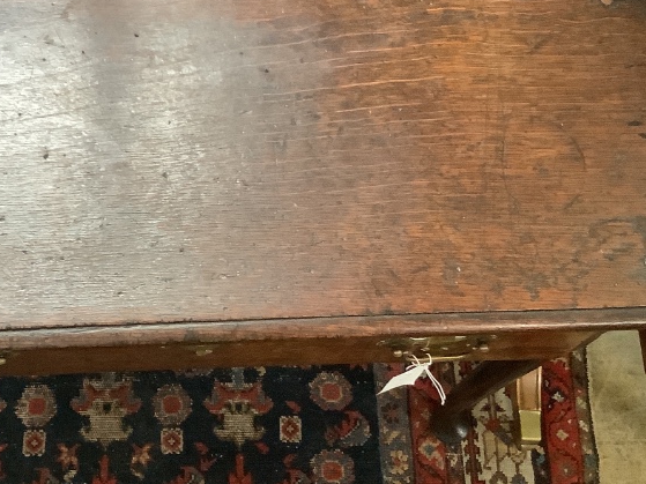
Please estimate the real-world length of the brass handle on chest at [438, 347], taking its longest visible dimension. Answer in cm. 8.8
